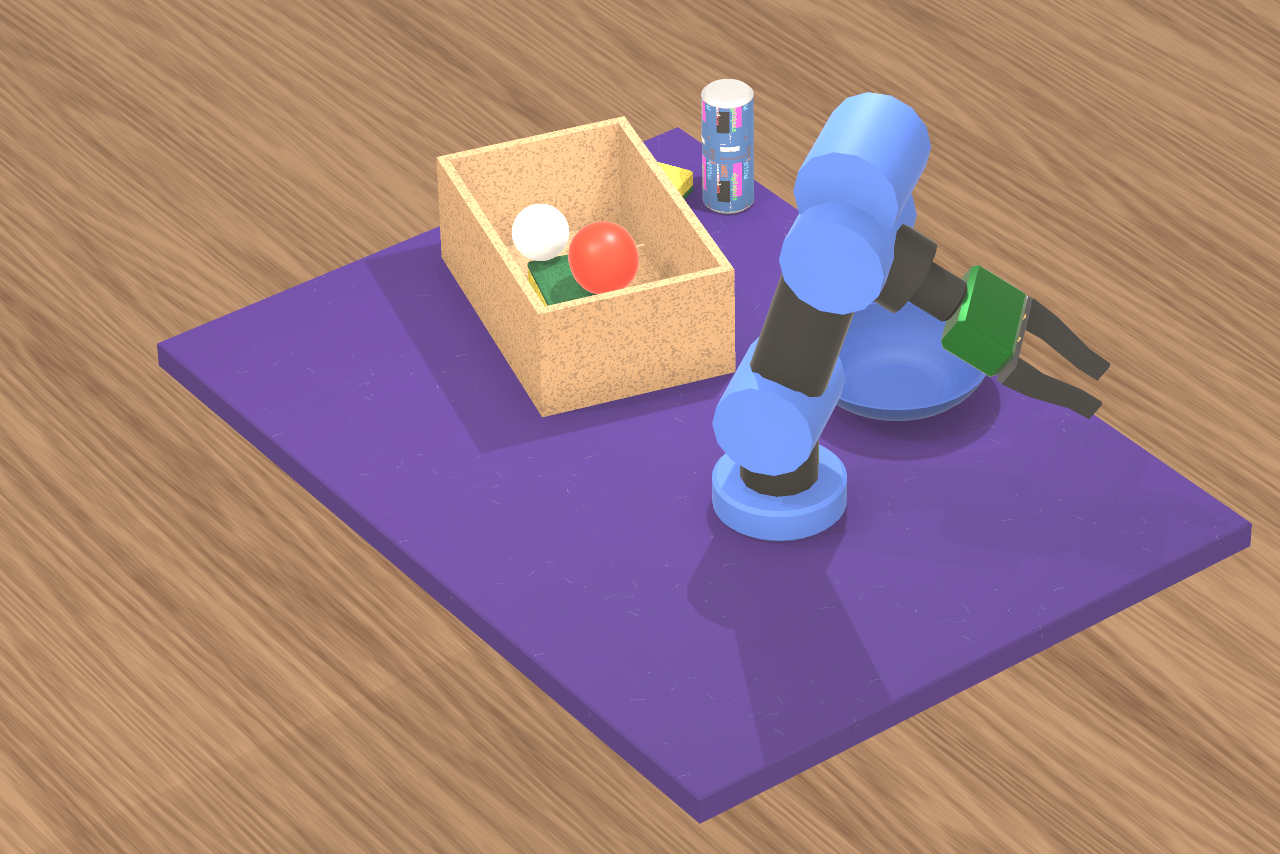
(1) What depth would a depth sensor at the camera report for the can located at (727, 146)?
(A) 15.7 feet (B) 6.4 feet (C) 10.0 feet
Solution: A
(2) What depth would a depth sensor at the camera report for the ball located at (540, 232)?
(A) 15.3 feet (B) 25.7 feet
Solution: A
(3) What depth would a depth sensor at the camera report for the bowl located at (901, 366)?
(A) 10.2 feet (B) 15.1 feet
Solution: B
